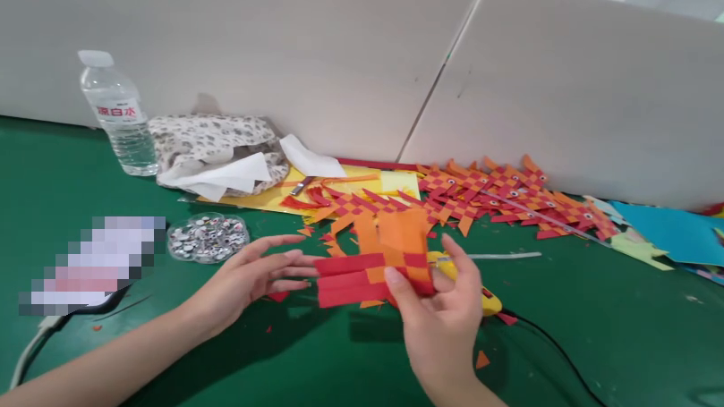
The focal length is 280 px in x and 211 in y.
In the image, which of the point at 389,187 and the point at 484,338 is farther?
the point at 389,187

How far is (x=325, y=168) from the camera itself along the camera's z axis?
552mm

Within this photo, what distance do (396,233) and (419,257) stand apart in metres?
0.03

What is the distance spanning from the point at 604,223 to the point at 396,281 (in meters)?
0.57

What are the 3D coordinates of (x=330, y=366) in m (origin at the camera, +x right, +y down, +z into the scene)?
(-0.029, 0.199, 0.256)

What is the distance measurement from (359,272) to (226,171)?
308 millimetres

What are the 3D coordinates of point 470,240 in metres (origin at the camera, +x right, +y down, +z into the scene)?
(0.175, 0.081, 0.470)

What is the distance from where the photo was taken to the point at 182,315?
0.20m

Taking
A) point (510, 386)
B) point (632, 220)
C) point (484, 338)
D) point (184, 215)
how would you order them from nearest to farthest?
point (510, 386), point (484, 338), point (184, 215), point (632, 220)

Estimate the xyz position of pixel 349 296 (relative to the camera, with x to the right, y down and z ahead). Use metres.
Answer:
(-0.012, 0.112, 0.253)

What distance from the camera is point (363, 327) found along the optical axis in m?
0.30

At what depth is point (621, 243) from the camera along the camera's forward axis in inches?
22.15

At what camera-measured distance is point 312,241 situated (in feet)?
1.31

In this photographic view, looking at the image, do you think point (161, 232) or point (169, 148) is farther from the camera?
point (169, 148)

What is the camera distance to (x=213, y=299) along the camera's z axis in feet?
0.69

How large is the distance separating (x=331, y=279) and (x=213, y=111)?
0.47 meters

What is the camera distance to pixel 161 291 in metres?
0.29

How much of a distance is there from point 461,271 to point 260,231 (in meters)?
0.27

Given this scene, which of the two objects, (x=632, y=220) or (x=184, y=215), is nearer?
(x=184, y=215)

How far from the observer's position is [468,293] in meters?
0.23

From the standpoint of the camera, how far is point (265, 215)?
42.1cm

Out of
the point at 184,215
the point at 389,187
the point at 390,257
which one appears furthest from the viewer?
the point at 389,187

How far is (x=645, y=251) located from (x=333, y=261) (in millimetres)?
620
